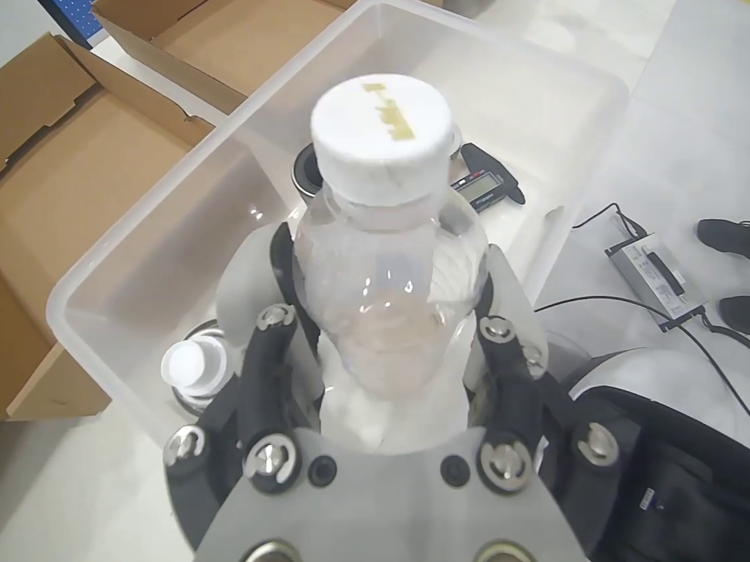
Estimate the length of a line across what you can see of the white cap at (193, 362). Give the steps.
Physical span ~ 2.2 cm
Edges: (188, 339), (202, 396)
Span in pixels = sqrt((202 - 188)**2 + (396 - 339)**2) = 59 px
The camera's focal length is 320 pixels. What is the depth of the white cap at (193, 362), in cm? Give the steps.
Depth = focal length * physical span / span in pixels = 320 * 2.2 / 59 = 11.9 cm
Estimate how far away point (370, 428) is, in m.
0.204
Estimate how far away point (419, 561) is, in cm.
4.7
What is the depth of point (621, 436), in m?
0.597
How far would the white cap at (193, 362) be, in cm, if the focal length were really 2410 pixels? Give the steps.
Depth = focal length * physical span / span in pixels = 2410 * 2.2 / 59 = 89.9 cm
